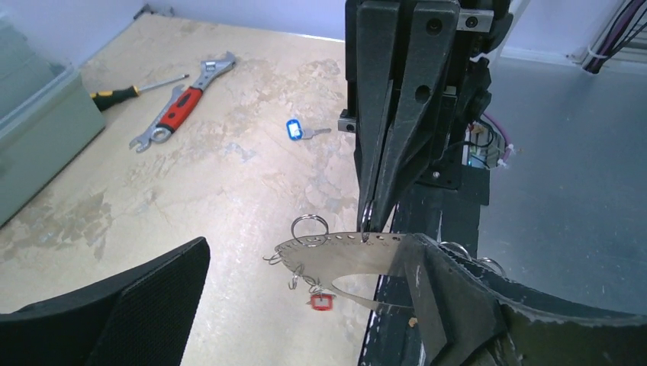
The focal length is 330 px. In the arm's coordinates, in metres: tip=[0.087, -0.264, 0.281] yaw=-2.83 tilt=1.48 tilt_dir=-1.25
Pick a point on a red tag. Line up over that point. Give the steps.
Red tag: at (320, 300)
Spot straight below the gripper: (333, 352)
Gap right in the picture ≈ -0.015 m
Gap up in the picture ≈ 0.056 m
Picture right, in the arm's axes = (cos(yaw), sin(yaw)) = (cos(-2.83), sin(-2.83)) = (-0.952, -0.307)
Picture up, in the arm's axes = (-sin(yaw), cos(yaw)) = (0.307, -0.952)
Move = gap right * picture right + gap up * picture up = -0.015 * (-0.952, -0.307) + 0.056 * (0.307, -0.952) = (0.031, -0.049) m
New position = tip + move = (0.087, -0.264) + (0.031, -0.049) = (0.118, -0.313) m
Distance to move = sqrt(0.031^2 + (-0.049)^2) = 0.058 m
Lined up before moving (within 0.02 m)? 0.058 >= 0.02, so no
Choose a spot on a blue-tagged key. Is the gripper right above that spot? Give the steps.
Blue-tagged key: at (295, 133)
Spot straight below the gripper: (333, 352)
Gap right in the picture ≈ -0.062 m
Gap up in the picture ≈ 0.331 m
Picture right, in the arm's axes = (cos(yaw), sin(yaw)) = (cos(-2.83), sin(-2.83)) = (-0.952, -0.307)
Picture up, in the arm's axes = (-sin(yaw), cos(yaw)) = (0.307, -0.952)
Move = gap right * picture right + gap up * picture up = -0.062 * (-0.952, -0.307) + 0.331 * (0.307, -0.952) = (0.161, -0.296) m
New position = tip + move = (0.087, -0.264) + (0.161, -0.296) = (0.248, -0.560) m
Distance to move = sqrt(0.161^2 + (-0.296)^2) = 0.337 m
Lined up (within 0.02 m)? 0.337 >= 0.02, so no
